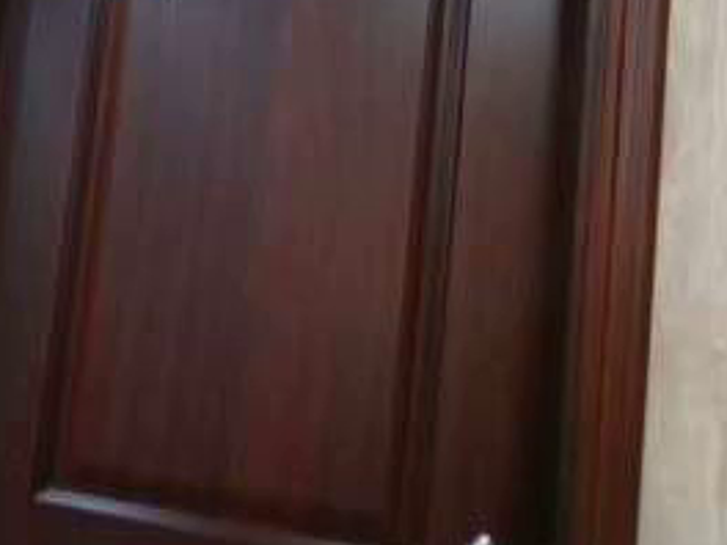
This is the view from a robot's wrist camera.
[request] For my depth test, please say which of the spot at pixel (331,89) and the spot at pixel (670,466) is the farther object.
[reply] The spot at pixel (331,89) is further.
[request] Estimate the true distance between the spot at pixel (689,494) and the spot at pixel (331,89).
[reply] Roughly 49.4 cm.
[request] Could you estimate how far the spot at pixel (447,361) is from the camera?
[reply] Somewhere near 100.8 cm.
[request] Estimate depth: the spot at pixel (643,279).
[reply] It's about 92.4 cm away.
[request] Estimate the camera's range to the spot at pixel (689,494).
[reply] Approximately 91.0 cm.
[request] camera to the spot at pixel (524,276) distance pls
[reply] Looks like 102.8 cm.
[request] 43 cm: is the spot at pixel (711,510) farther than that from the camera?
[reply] yes
